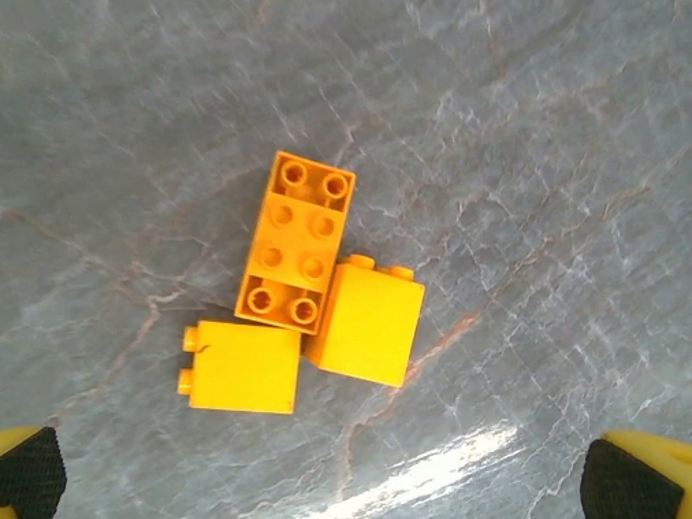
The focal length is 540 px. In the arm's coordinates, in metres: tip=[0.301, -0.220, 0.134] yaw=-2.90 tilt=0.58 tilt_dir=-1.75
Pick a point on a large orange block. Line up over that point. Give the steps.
Large orange block: at (302, 215)
Where the gripper would land: (251, 371)
Gap right in the picture ≈ 0.018 m
Gap up in the picture ≈ 0.057 m
Picture right, in the arm's axes = (cos(yaw), sin(yaw)) = (cos(-2.90), sin(-2.90)) = (-0.971, -0.239)
Picture up, in the arm's axes = (-sin(yaw), cos(yaw)) = (0.239, -0.971)
Move = gap right × picture right + gap up × picture up = 0.018 × (-0.971, -0.239) + 0.057 × (0.239, -0.971) = (-0.004, -0.060) m
New position = tip + move = (0.301, -0.220) + (-0.004, -0.060) = (0.297, -0.280) m
Length of the move = √((-0.004)² + (-0.060)²) = 0.060 m
Lined up to begin with (within 0.02 m)? 0.060 ≥ 0.02, so no
